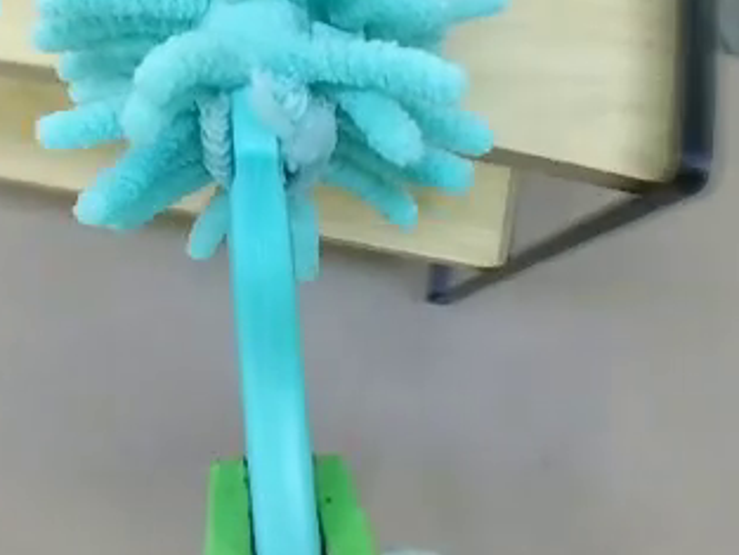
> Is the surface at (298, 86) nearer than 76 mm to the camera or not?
no
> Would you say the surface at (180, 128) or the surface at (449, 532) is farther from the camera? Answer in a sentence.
Checking the surface at (180, 128) against the surface at (449, 532), the farther from the camera turns out to be the surface at (449, 532).
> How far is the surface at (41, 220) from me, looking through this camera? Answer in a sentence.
Seen from the camera, the surface at (41, 220) lies at a depth of 544 mm.
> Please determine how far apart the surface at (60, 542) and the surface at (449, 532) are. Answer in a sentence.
The actual distance between the surface at (60, 542) and the surface at (449, 532) is close to 253 mm.
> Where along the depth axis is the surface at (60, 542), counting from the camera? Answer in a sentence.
In this image, the depth of the surface at (60, 542) is roughly 524 mm.
